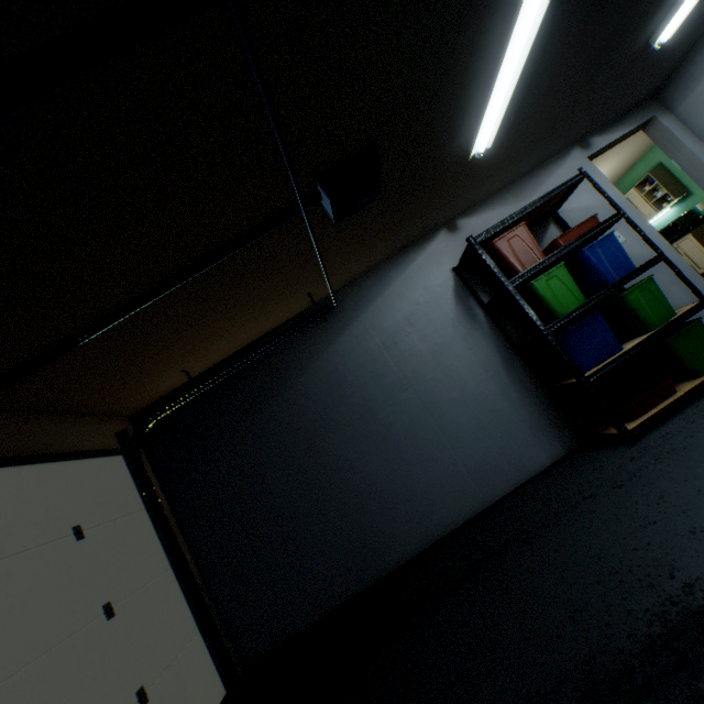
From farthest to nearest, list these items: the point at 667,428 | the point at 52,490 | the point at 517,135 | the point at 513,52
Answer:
1. the point at 517,135
2. the point at 667,428
3. the point at 52,490
4. the point at 513,52

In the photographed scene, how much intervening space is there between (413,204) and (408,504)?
8.57 ft

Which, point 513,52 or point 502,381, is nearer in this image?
point 513,52

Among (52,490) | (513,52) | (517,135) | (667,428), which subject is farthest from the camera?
(517,135)

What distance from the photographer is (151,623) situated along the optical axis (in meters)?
2.39

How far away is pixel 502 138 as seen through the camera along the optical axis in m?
2.84

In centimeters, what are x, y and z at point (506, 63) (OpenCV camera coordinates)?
(89, -167, 203)

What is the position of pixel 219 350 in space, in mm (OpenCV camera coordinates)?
(-1252, -16, 3324)

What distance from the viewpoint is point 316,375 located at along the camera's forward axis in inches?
136

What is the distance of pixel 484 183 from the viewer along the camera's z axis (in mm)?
3387

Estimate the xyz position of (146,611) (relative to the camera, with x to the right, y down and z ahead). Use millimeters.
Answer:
(-1408, 1778, 2416)

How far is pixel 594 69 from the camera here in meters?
2.73

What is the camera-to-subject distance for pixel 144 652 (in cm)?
223

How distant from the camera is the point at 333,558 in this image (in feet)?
10.2

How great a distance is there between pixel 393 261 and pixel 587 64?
6.76 feet

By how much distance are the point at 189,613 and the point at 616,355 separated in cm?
386

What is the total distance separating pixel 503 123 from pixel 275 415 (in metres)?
3.09

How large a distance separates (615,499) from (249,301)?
2.81m

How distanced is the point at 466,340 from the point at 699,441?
175 cm

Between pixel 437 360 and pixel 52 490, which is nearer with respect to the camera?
pixel 52 490

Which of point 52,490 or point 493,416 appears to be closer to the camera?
point 52,490

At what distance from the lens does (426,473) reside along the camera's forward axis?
126 inches

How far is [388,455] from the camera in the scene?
324 cm
